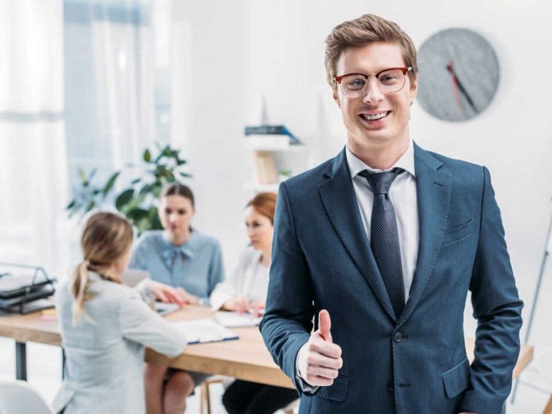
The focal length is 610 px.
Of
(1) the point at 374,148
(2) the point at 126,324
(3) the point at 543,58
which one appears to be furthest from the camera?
(3) the point at 543,58

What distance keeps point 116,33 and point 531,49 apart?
3.19 meters

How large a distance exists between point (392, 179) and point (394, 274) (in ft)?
0.67

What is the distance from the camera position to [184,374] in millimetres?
2868

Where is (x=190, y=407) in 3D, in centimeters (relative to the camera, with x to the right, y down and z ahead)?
(-49, 116, 352)

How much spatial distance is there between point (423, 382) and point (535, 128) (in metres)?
2.94

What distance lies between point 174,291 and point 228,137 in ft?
6.74

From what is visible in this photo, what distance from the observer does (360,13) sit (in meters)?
4.34

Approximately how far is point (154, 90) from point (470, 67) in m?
2.64

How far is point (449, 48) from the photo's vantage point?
3921 millimetres

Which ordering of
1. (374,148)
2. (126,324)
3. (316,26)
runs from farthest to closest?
1. (316,26)
2. (126,324)
3. (374,148)

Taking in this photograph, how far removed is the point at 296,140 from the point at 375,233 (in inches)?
130

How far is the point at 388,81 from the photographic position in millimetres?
1206

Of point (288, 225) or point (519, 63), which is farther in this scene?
point (519, 63)

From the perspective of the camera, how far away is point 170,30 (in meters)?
5.07

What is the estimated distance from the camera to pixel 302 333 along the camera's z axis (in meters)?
1.23

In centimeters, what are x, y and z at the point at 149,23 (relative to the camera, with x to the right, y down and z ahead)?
(-105, -154, 510)

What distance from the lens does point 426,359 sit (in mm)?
1191

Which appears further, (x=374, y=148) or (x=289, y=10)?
(x=289, y=10)

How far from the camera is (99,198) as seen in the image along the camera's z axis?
512 centimetres

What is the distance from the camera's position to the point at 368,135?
1.21 m

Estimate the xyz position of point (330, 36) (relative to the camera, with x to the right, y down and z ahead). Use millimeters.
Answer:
(112, -350, 1240)

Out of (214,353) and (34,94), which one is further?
(34,94)
